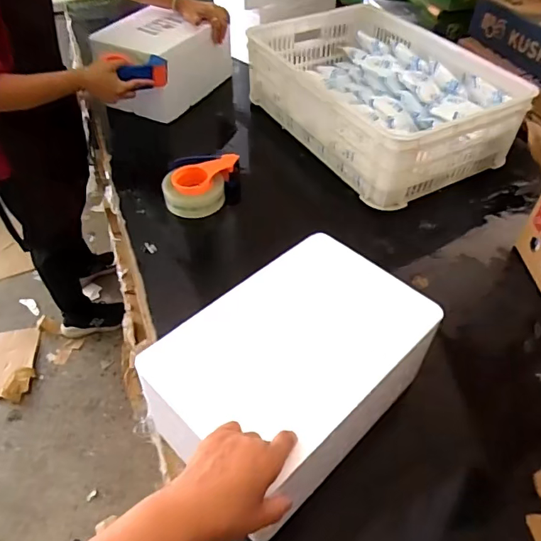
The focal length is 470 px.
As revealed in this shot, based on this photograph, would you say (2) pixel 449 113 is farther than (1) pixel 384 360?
Yes

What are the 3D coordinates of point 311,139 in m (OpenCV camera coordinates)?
(0.095, -0.305, 1.096)

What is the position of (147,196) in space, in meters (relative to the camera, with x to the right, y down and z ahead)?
(-0.269, -0.162, 1.033)

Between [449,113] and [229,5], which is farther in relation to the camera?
[229,5]

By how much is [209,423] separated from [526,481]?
441 mm

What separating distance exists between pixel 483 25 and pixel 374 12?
0.385 meters

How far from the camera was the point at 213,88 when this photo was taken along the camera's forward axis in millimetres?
1309

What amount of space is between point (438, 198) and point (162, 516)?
83.2cm

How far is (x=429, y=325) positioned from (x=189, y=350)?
0.303m

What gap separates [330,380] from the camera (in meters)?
0.561

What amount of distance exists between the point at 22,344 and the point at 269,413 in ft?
4.664

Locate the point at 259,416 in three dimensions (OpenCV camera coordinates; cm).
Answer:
(-1.2, 16.1, 52.6)

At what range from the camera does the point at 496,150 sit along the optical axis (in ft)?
3.423

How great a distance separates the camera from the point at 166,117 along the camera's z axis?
1.198 meters

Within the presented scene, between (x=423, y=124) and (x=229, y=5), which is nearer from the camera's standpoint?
(x=423, y=124)

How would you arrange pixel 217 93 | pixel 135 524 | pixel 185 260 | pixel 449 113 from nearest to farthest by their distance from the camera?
pixel 135 524 → pixel 185 260 → pixel 449 113 → pixel 217 93

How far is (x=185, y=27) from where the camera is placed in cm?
118.6

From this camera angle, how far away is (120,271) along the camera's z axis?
1.053 metres

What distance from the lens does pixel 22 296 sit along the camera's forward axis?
1.800 meters

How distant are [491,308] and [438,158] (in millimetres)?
310

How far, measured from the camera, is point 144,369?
1.771 ft

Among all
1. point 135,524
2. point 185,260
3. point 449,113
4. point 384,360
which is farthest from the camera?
point 449,113

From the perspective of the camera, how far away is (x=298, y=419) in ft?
1.728
